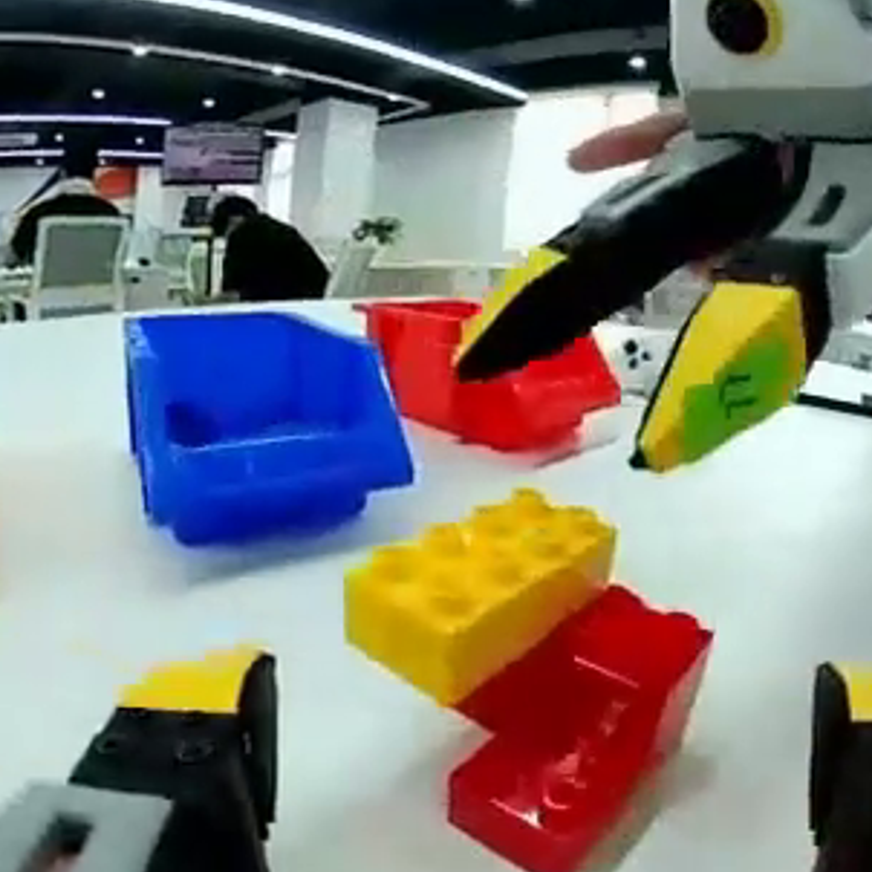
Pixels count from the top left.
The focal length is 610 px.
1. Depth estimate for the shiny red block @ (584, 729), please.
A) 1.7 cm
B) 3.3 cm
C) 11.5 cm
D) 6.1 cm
C) 11.5 cm
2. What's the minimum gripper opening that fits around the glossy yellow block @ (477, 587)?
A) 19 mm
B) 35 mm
B) 35 mm
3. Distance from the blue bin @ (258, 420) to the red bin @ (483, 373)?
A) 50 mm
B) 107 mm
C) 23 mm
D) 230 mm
D) 230 mm
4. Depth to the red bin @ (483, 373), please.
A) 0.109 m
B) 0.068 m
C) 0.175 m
C) 0.175 m
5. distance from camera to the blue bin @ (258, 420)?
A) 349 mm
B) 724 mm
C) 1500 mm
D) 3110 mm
A) 349 mm
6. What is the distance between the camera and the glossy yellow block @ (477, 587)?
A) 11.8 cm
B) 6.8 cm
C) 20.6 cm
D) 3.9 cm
A) 11.8 cm
